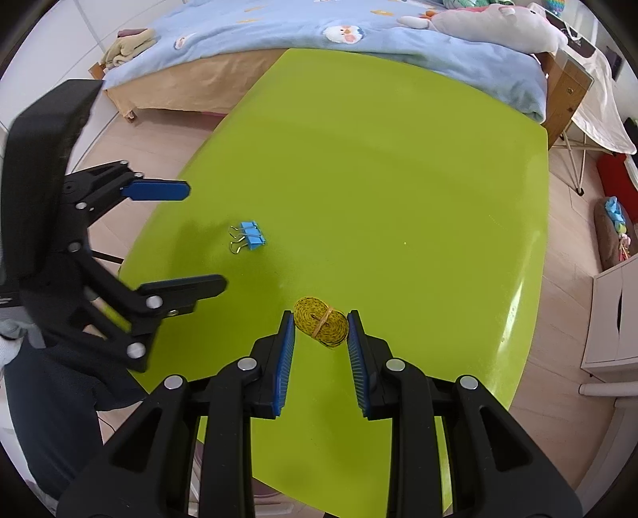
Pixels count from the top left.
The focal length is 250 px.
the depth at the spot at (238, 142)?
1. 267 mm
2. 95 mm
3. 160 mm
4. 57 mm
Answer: 1.
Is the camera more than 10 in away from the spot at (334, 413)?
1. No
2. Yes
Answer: 1.
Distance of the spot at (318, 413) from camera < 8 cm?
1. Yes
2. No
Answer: 2.
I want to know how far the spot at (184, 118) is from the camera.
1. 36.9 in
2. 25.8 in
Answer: 1.
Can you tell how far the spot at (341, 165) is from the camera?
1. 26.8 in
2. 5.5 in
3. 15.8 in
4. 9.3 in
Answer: 4.
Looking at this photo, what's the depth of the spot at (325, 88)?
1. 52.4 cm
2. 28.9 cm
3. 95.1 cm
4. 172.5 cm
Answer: 2.
